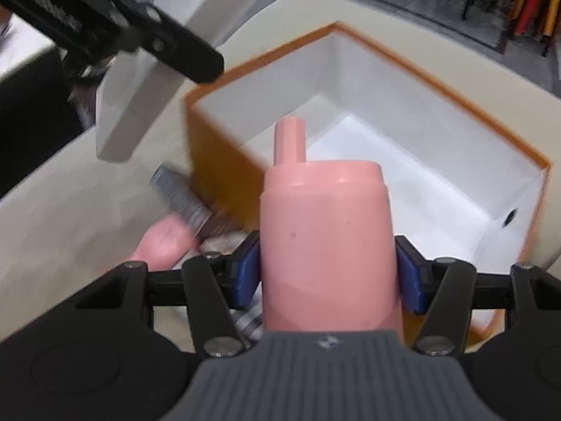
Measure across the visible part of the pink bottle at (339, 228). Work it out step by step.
True size ~ 4.5 cm
Edges: (260, 231), (391, 227)
Apparent size = sqrt((391 - 260)**2 + (231 - 227)**2) = 131 px
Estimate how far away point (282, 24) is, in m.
0.561
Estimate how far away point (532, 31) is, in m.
2.085
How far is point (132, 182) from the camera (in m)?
0.374
